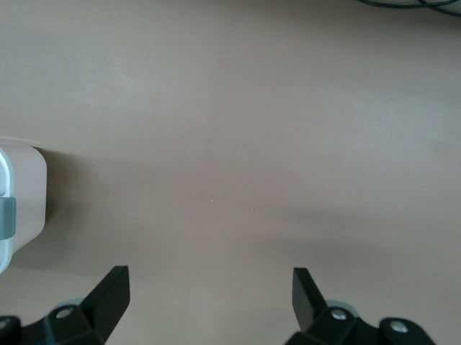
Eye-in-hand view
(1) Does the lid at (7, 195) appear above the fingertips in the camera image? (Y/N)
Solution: Y.
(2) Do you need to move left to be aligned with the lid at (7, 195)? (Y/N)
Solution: Y.
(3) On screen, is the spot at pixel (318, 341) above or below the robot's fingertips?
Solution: Below.
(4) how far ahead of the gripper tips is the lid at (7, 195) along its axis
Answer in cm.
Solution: 26.3 cm.
